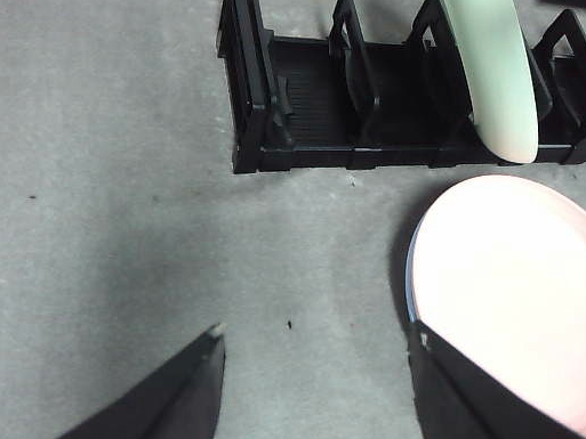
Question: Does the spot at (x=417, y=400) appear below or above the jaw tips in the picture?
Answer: below

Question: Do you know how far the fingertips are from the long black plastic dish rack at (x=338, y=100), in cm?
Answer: 32

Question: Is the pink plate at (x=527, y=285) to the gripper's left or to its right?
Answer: right

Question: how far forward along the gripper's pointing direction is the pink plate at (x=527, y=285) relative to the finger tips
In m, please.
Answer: 0.25

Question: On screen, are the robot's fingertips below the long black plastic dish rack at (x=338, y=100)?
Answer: yes

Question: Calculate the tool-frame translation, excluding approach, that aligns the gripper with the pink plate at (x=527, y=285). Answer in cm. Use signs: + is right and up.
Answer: [16, -12]

